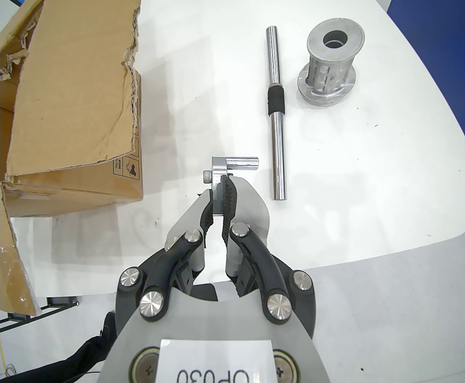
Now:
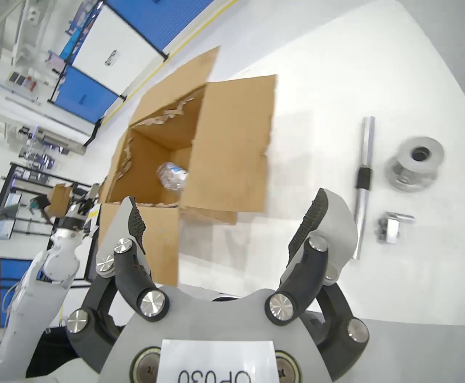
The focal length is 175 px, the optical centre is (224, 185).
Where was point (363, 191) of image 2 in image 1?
[278, 115]
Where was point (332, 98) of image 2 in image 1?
[230, 17]
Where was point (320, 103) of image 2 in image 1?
[217, 25]
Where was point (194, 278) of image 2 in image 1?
[102, 285]
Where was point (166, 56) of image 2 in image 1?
hidden
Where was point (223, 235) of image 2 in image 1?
[126, 219]
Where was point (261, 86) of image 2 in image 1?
out of view
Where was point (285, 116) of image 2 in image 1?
[179, 48]
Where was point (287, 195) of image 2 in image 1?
[195, 145]
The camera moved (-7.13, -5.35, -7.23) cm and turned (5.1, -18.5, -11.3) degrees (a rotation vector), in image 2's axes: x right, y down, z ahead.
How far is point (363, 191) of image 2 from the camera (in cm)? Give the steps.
In image 1: (278, 115)
Lens distortion: too large to triangulate
Depth by eye ≈ 24.5 cm
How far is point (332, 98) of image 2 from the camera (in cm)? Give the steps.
In image 1: (230, 17)
Lens distortion: too large to triangulate
Depth by eye ≈ 32.3 cm
